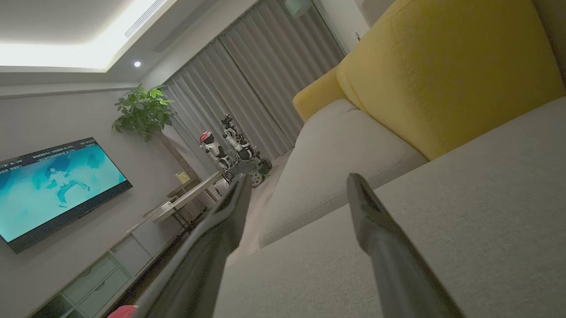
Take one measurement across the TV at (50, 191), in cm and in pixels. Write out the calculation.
Physical span ~ 71.6 cm
Edges: (29, 154), (69, 223)
Span in the image = sqrt((69 - 29)**2 + (223 - 154)**2) = 80 px
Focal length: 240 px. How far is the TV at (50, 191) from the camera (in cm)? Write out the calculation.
Distance from the camera = focal length * physical span / span in the image = 240 * 71.6 / 80 = 214.8 cm
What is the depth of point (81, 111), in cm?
278.0
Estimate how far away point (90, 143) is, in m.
2.620
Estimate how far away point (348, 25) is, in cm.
227.2
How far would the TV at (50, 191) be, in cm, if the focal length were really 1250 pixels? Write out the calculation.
Distance from the camera = focal length * physical span / span in the image = 1250 * 71.6 / 80 = 1118.8 cm
